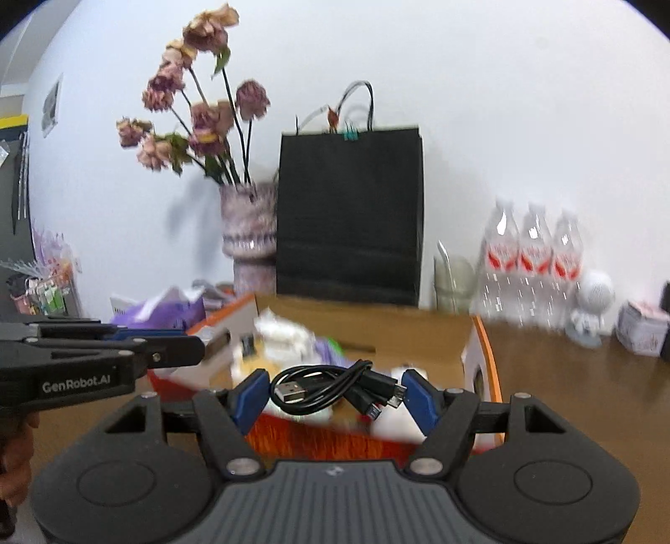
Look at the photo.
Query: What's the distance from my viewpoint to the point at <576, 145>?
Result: Approximately 37.7 centimeters
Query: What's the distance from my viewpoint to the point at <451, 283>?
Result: Approximately 52.5 centimeters
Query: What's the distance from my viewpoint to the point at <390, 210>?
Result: Approximately 45.5 centimeters
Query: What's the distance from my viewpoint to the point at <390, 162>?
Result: Approximately 43.2 centimeters
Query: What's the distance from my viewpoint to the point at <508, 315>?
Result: Approximately 50.9 centimeters
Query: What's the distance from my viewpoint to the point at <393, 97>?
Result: Approximately 48.1 centimeters
